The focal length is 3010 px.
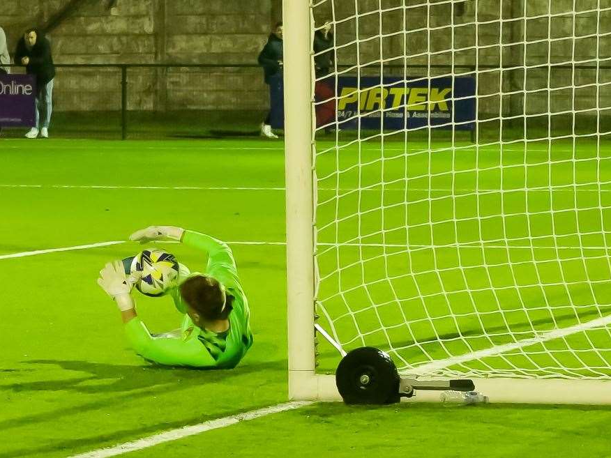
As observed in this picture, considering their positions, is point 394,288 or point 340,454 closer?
point 340,454

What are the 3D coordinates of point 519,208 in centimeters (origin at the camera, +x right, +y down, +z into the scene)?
(203, -19, 2838)

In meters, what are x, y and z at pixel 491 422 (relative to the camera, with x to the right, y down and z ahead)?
(0.67, 0.70, 10.89)

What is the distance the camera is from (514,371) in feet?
41.0

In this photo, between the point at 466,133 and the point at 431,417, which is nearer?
the point at 431,417

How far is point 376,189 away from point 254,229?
7822mm

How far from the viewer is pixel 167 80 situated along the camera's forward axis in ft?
212

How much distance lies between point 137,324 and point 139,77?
171ft

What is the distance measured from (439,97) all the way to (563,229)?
84.8 feet

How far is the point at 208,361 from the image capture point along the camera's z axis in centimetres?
1276

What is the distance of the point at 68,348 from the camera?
13999 mm

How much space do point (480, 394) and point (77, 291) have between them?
6537 millimetres

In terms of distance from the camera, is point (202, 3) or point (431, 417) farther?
point (202, 3)

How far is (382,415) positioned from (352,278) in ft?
24.4

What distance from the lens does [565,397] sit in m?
11.3

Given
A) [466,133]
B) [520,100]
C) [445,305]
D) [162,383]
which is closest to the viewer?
[162,383]

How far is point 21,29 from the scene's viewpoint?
2579 inches

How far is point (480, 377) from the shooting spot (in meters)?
11.6

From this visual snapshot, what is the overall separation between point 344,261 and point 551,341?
6178 millimetres

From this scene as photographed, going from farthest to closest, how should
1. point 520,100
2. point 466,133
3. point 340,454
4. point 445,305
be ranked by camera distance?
1. point 520,100
2. point 466,133
3. point 445,305
4. point 340,454

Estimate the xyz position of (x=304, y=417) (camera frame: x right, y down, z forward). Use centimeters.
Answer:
(0, 70, 1110)

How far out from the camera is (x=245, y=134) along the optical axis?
54423 millimetres

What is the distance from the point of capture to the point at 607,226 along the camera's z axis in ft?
83.3
